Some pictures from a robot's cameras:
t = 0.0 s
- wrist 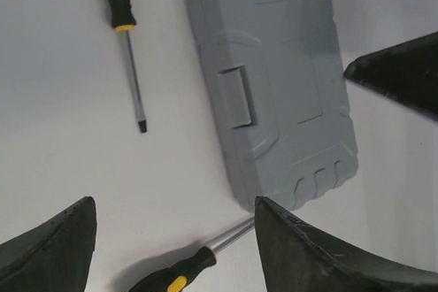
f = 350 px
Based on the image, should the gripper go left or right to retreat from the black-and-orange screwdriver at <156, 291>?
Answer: Right
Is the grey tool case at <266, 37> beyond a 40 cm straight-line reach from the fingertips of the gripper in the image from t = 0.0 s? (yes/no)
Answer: No
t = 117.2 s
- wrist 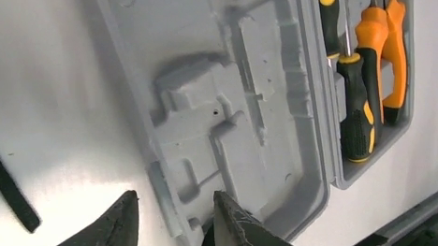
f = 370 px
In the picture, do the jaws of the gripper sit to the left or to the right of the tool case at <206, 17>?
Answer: Left
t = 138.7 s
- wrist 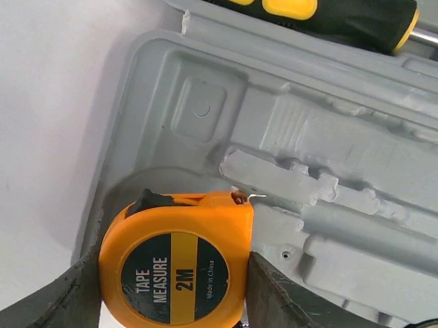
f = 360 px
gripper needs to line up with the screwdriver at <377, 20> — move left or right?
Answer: Right
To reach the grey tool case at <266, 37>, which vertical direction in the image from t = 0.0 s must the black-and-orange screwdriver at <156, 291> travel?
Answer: Up
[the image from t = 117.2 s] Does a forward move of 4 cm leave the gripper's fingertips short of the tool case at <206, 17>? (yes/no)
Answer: Yes
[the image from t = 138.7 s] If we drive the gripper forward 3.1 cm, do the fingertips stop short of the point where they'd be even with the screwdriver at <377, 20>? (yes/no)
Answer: Yes
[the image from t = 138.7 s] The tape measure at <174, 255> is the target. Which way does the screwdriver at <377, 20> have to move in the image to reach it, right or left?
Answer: Left
